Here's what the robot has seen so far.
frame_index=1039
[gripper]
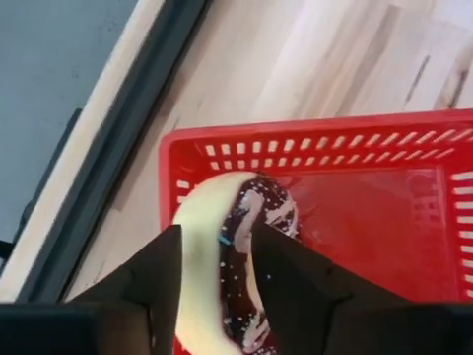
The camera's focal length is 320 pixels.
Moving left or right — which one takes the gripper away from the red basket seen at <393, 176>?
left

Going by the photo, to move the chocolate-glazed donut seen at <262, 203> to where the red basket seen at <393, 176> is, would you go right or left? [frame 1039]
right

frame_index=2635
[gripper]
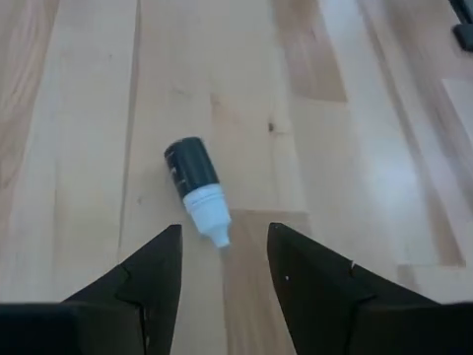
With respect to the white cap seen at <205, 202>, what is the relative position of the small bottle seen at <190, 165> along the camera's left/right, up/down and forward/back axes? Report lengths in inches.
left by 0.2, up by 0.6, forward by 0.2

